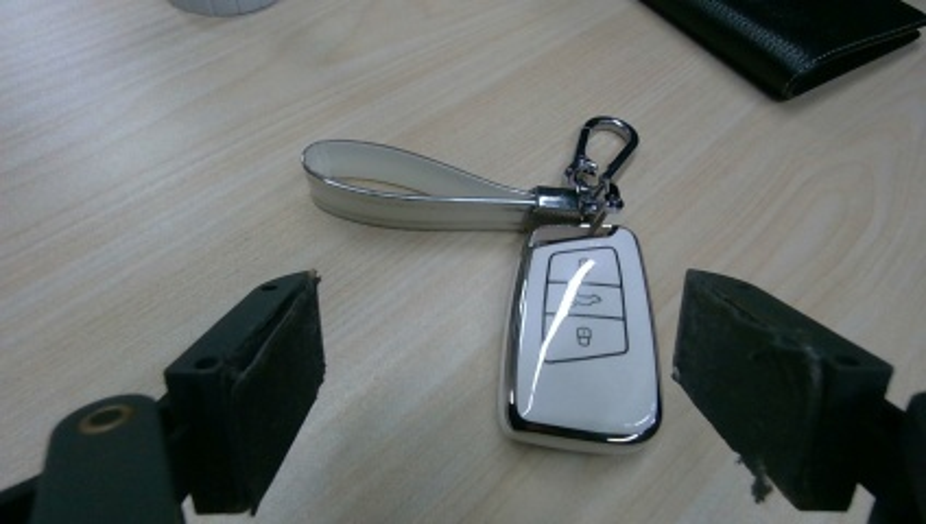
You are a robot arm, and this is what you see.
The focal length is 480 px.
Seen from the reverse side of a transparent slide of this photo, which side of the white key fob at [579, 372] is the wallet on: left or right? Left.
In a depth map from this camera where larger values mean farther, would the wallet have a smaller value than the white key fob? No.
To bring the camera into contact with one of the white key fob or the wallet, which needs less travel? The white key fob.
If a robot asked for the leftmost of the wallet and the white key fob picked the wallet, did it make a mistake? Yes.
